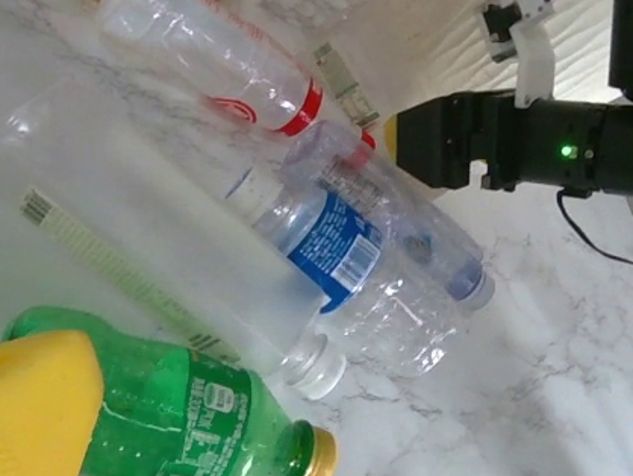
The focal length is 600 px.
Which direction, left or right, is a sideways-moving arm going if it passes over the green bottle located at <182, 419> before the blue-labelled bottle located at <364, 259>? Return JSON.
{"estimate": "right"}

Where would you grab the green bottle located at <182, 419>, its right or left side, to pull it in toward the middle of the image? Return JSON.
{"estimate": "right"}

